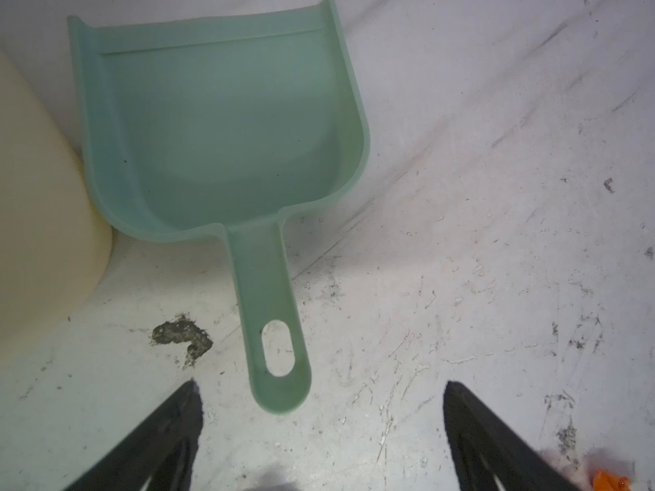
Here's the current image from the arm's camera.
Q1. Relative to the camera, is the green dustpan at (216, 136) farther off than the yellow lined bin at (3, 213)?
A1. Yes

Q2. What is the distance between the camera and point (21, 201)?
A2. 10.3 cm or so.

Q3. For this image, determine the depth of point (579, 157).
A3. Point (579, 157) sits about 19.9 cm away.

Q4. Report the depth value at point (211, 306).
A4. It's roughly 15.9 cm from the lens.

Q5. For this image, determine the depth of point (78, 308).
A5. Depth: 14.9 cm.

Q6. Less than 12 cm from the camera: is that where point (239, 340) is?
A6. No

